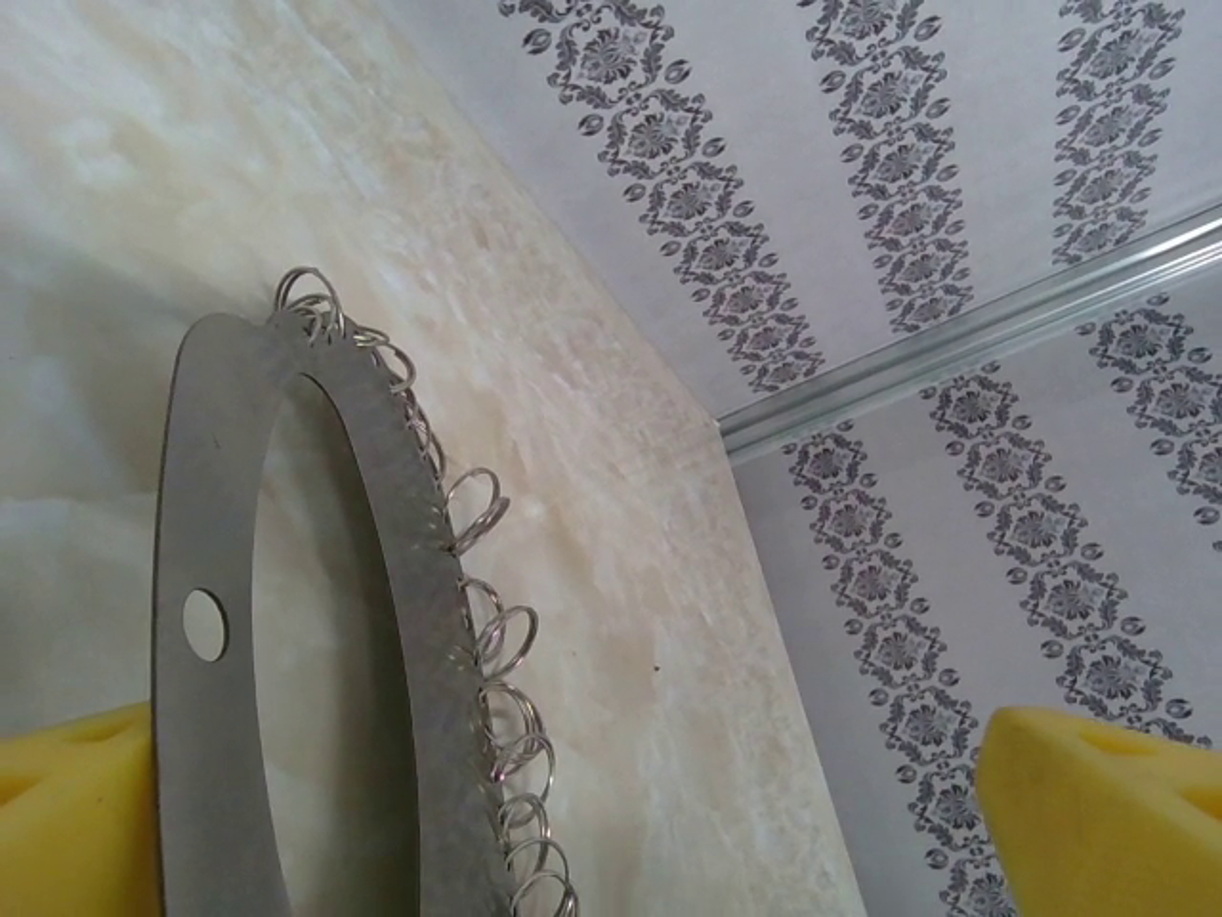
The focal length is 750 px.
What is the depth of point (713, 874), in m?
0.285
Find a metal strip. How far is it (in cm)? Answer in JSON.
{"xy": [1180, 249], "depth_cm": 60.5}
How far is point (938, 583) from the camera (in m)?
0.617
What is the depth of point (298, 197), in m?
0.210
